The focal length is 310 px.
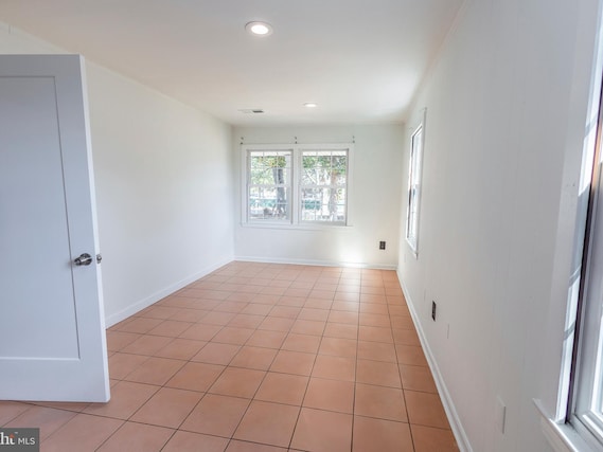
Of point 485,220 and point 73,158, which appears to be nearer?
point 485,220

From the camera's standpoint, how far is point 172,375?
223 centimetres

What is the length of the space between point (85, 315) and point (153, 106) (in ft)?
8.21

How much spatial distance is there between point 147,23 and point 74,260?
158 centimetres

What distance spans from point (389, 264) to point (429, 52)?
136 inches

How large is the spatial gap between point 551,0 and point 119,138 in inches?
130

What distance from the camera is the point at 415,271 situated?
320 cm

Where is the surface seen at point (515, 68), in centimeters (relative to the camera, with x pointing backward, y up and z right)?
(-115, 60, 81)

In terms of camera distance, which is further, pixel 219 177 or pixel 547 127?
pixel 219 177

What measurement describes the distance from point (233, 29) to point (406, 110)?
281cm

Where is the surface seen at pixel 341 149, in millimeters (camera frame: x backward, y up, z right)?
(-5125, 1275, 674)

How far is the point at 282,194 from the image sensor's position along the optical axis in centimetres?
549

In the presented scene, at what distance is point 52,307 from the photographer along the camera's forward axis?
73.2 inches

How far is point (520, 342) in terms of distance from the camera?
1043mm

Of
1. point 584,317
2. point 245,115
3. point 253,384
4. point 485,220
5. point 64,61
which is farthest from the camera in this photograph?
point 245,115

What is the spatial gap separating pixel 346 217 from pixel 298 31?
348 centimetres

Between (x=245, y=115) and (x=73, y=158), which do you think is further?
(x=245, y=115)

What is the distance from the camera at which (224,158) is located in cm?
517

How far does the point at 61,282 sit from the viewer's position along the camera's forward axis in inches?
72.4

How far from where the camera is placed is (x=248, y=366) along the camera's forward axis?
2.33 meters

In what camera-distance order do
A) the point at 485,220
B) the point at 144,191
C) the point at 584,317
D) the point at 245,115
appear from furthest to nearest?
the point at 245,115 → the point at 144,191 → the point at 485,220 → the point at 584,317

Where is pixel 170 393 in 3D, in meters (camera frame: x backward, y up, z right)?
(-2.03, -1.10, -0.86)

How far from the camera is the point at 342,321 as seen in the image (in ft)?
10.3
